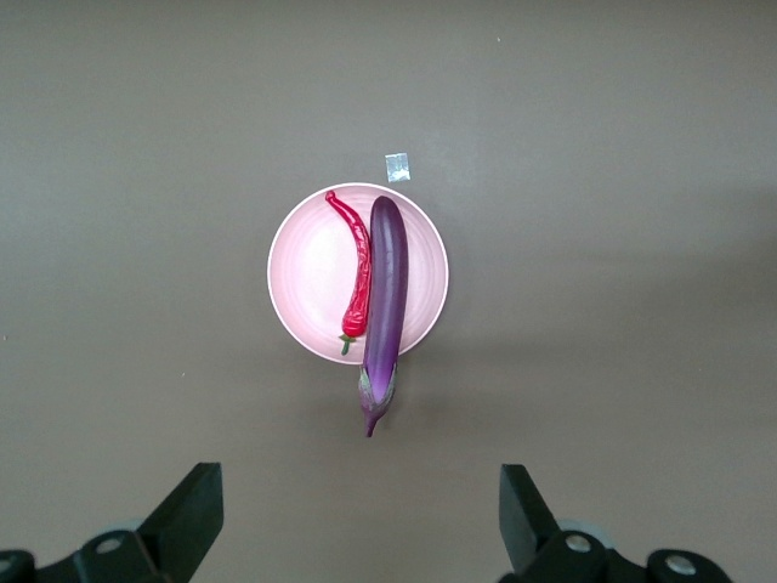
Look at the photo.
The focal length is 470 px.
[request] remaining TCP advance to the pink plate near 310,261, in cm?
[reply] Still 36.8 centimetres.
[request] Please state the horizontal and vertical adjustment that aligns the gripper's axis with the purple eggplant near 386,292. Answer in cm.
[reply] You'd move 0.4 centimetres to the right and 4.0 centimetres up.
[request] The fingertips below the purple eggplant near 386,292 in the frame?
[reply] Yes.
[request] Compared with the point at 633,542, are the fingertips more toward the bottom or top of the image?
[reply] The fingertips are closer to the top edge than the point at 633,542.
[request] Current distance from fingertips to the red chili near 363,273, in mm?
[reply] 355 millimetres away.
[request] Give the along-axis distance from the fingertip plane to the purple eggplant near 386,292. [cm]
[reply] It's 31.2 centimetres.
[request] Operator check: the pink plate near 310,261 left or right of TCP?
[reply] That's left.
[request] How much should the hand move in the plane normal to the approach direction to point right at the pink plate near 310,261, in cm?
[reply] To center the pink plate near 310,261 on the tool axis, the gripper moves 8.2 centimetres to the left and 6.9 centimetres up.
